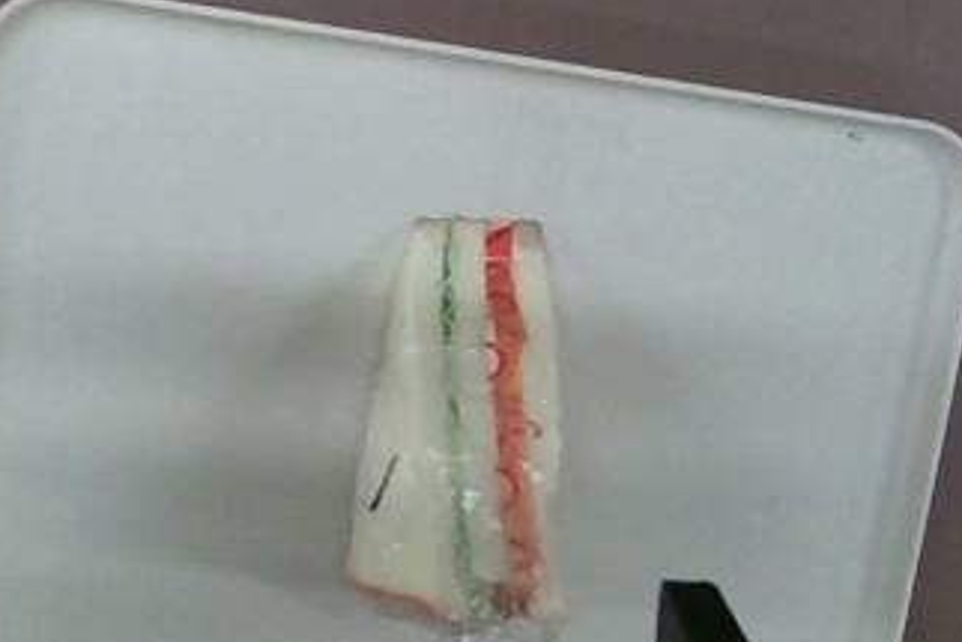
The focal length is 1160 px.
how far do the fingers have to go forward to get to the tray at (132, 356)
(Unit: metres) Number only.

0.246

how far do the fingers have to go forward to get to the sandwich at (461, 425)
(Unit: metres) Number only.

0.209

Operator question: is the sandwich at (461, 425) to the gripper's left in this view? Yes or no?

no

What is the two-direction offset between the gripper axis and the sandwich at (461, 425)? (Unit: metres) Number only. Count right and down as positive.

[0.030, 0.048]

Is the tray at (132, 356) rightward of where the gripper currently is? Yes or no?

no

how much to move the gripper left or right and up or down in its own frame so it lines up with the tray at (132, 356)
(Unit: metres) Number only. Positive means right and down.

[-0.085, 0.036]

